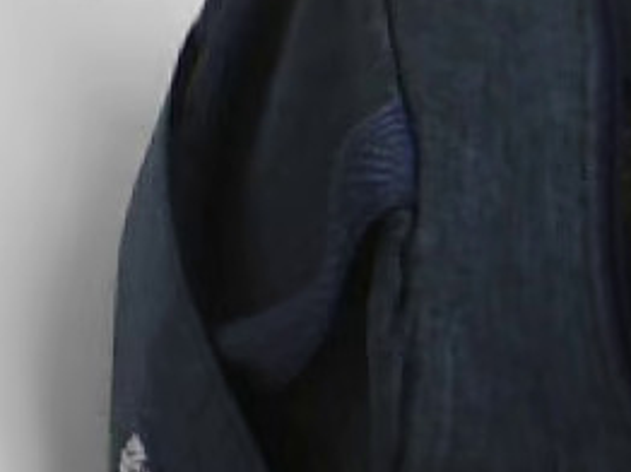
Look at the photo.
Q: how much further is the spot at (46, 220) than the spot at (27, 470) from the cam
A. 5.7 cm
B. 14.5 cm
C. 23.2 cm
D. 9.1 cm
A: A
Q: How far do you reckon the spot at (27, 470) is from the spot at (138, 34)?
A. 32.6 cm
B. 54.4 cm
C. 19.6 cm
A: C
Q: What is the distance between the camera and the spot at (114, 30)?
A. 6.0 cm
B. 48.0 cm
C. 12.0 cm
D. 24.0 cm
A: B
